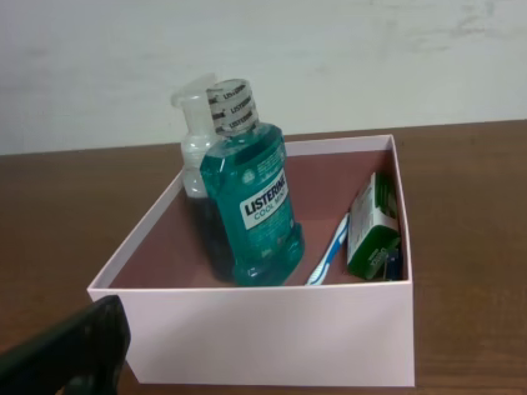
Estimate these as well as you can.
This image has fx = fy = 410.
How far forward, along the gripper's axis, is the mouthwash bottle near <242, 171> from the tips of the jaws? 190 mm.
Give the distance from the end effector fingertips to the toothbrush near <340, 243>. 295 mm.
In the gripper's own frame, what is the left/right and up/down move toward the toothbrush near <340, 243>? Right by 17 mm / down by 154 mm.
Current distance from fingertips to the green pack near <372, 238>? 231 mm.
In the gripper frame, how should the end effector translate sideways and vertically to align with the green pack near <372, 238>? Right by 40 mm / down by 112 mm.
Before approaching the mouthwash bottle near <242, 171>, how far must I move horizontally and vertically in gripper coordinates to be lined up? Left by 57 mm / down by 51 mm.
